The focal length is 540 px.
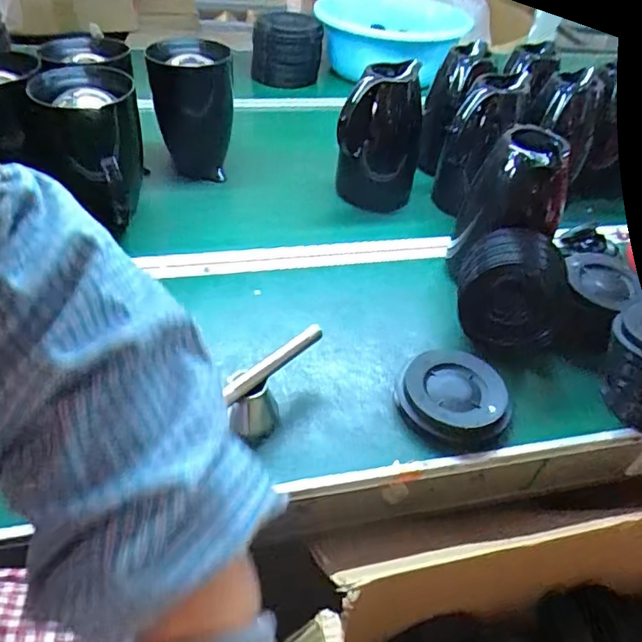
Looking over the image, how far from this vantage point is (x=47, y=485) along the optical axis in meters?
0.207

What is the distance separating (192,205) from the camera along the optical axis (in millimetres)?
880

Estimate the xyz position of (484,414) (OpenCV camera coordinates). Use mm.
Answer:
(169, 97, 562)

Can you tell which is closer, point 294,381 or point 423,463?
point 423,463

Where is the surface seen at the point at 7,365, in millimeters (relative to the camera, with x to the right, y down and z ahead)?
(-124, 17, 214)

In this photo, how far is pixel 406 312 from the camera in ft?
2.342

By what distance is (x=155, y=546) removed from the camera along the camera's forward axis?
0.646ft

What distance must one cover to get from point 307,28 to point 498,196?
2.675ft

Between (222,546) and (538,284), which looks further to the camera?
(538,284)

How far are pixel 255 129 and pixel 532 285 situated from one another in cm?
69.1

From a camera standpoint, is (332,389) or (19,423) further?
(332,389)

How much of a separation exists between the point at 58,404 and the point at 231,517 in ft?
0.267

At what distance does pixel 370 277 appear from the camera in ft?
2.509

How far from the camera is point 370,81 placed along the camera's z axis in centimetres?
80.3

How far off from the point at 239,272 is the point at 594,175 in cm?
65.2

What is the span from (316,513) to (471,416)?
0.662 feet

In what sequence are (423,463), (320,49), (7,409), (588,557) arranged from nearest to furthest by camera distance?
(7,409), (423,463), (588,557), (320,49)

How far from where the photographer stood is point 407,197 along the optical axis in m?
0.948

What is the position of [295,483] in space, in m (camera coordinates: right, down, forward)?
(-0.024, 0.153, 0.511)

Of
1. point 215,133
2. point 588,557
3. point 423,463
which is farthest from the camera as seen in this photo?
point 215,133

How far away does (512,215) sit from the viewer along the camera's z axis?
0.707 meters

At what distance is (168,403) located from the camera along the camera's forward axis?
24.1 cm

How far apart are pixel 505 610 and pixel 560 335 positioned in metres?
0.329
